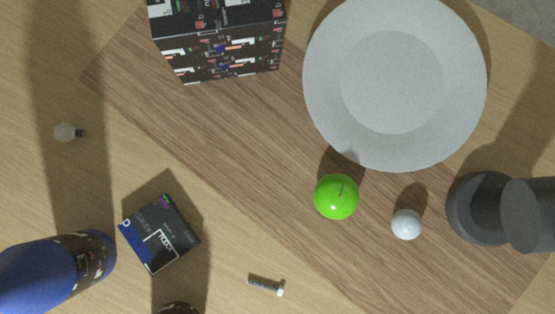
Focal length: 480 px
Find which of the ball at column 406, row 224 and the box at column 218, row 36 lies farther from the camera.
a) the box
b) the ball
b)
At what distance from the camera does the plate at column 394, row 82 appear?
a) 436 mm
b) 699 mm
c) 1798 mm
d) 1121 mm
b)
Does the camera see pixel column 366, row 121 from a shorter distance than pixel column 493, row 213?
a) No
b) Yes
a)
